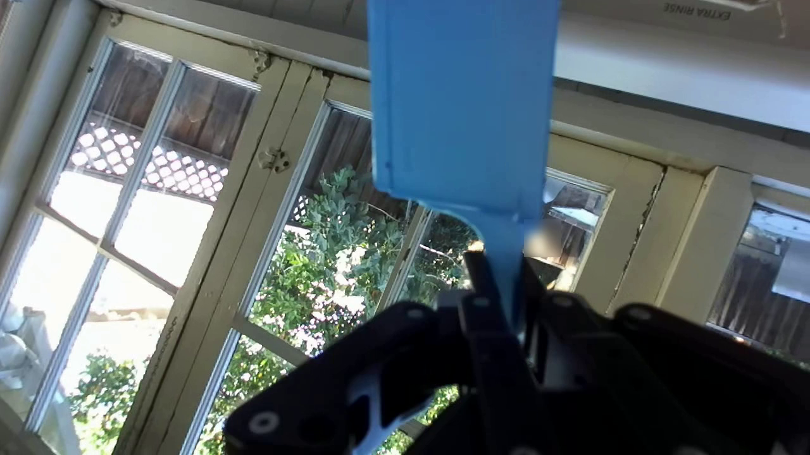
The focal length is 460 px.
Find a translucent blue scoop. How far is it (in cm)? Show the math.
Location: (462, 51)
Opposite edges: (374, 160), (545, 160)
Size in the image = 545 - 374 = 171 px
Physical size ~ 5.2 cm
Distance from the camera = focal length * physical size / size in the image = 460 * 5.2 / 171 = 14.0 cm
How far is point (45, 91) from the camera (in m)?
1.07
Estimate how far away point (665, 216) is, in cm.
58.7
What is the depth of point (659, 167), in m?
0.60
